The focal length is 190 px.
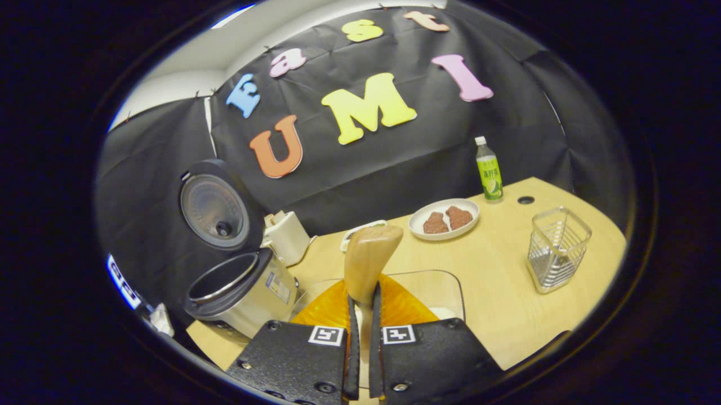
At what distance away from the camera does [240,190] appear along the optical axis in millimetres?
331

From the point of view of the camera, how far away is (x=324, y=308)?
0.294ft

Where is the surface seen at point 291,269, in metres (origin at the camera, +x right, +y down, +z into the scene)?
(-0.234, 0.244, 0.547)

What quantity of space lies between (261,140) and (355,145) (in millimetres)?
499

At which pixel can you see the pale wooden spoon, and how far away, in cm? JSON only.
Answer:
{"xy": [369, 256], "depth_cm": 10.0}

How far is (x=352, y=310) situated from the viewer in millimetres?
88

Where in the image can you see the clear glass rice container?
[445, 284]

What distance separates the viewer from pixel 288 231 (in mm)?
579

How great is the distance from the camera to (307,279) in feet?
1.48

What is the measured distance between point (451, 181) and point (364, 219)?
1.373ft

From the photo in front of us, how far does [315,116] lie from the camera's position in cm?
71.2

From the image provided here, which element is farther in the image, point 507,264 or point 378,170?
point 378,170

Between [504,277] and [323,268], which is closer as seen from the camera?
[504,277]

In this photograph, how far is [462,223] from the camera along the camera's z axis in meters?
0.43

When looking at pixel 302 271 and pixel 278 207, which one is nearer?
pixel 302 271

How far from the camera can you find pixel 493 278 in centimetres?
23.3

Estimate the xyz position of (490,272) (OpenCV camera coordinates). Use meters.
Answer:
(0.238, 0.140, 0.249)

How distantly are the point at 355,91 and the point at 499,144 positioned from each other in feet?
2.19

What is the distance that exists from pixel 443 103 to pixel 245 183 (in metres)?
1.05
